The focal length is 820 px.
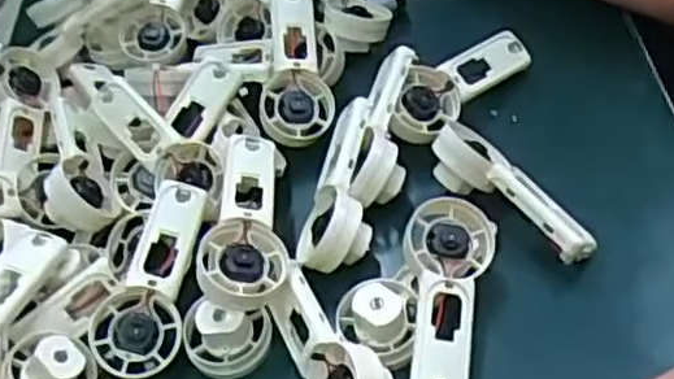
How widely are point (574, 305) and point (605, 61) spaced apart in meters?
0.164

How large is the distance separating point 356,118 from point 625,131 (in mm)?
141

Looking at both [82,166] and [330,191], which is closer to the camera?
[330,191]

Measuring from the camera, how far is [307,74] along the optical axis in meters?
0.448

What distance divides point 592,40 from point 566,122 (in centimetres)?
6.2

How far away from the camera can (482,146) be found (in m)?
0.402

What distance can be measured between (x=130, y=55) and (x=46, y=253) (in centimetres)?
16.0

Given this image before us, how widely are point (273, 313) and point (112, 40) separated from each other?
0.784 ft

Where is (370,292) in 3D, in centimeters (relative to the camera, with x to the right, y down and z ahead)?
(1.5, 4.5, 35.3)

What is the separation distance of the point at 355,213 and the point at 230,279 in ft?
0.225

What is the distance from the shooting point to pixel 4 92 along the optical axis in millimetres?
467

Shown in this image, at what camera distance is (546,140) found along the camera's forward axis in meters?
0.428

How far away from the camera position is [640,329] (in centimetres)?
35.3

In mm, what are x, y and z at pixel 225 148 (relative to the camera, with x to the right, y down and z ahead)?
(-56, -20, 412)

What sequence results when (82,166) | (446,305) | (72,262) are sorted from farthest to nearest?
(82,166) > (72,262) > (446,305)

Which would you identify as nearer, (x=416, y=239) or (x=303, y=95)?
(x=416, y=239)

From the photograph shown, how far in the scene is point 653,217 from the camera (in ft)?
1.257

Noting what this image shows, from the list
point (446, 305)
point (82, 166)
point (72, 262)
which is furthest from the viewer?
point (82, 166)

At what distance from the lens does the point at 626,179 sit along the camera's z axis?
0.404 metres

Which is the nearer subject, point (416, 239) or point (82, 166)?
point (416, 239)

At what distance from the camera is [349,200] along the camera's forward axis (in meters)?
0.390

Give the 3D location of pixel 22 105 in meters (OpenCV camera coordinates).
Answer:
(-0.177, -0.047, 0.467)

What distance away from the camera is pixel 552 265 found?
0.378 meters
